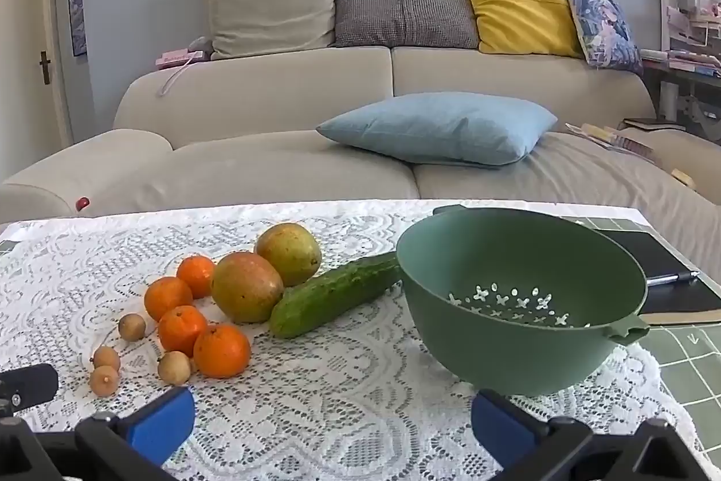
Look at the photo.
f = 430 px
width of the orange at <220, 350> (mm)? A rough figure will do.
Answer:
43
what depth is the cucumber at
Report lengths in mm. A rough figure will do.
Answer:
364
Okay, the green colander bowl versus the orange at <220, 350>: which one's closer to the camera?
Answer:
orange
